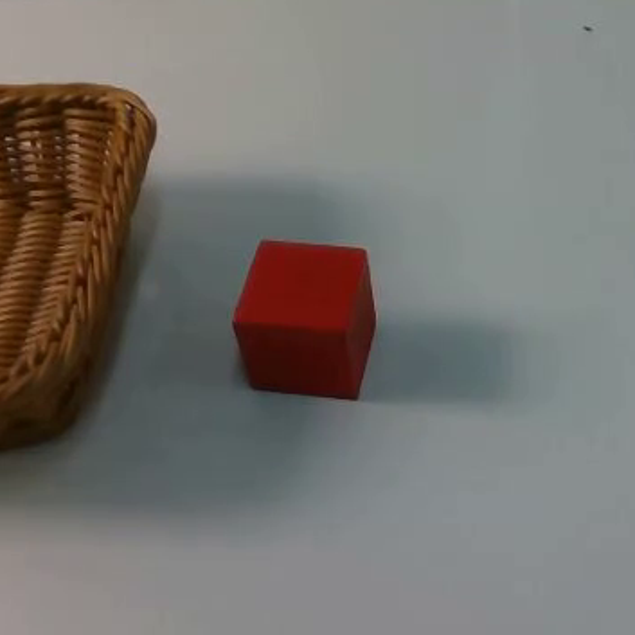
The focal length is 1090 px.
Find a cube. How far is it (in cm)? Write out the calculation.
Pixel: (304, 321)
Edge pixels: (297, 392), (312, 244)
Size in pixels = √((312 − 297)² + (392 − 244)²) = 149 px
Real size ≈ 6.5 cm
Depth = focal length × real size ÷ size in pixels = 1090 × 6.5 ÷ 149 = 47.6 cm
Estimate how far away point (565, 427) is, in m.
0.466
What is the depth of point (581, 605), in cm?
41.1
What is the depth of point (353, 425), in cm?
47.4
